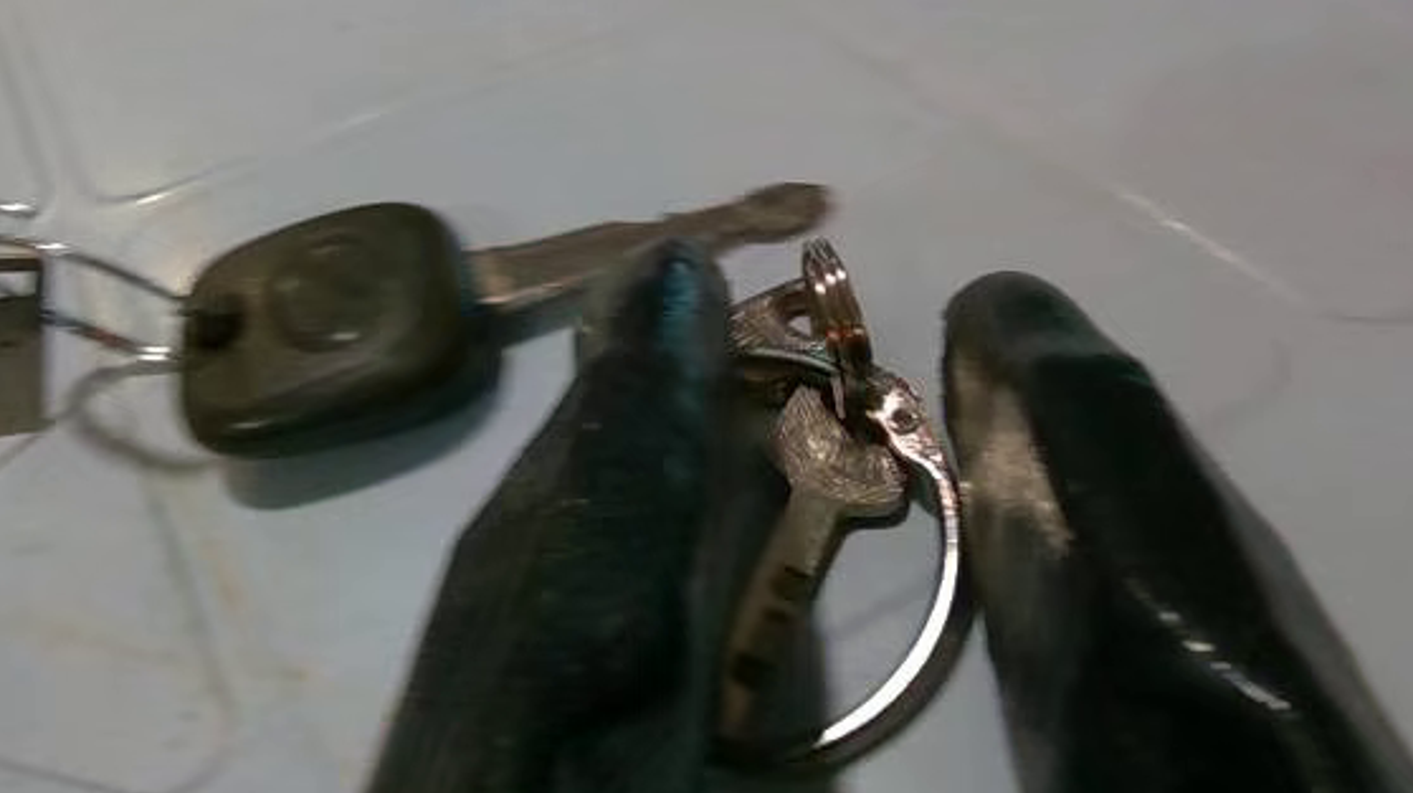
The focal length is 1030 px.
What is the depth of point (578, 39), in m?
0.184
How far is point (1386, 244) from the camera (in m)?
0.127
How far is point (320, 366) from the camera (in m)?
0.118
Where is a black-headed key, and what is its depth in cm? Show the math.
Pixel: (343, 328)
Edges: (180, 370), (827, 200)
Size in pixels = √((827 − 180)² + (370 − 200)²) = 669 px
Actual size ≈ 8.2 cm
Depth = focal length × actual size / size in pixels = 1030 × 8.2 / 669 = 12.6 cm
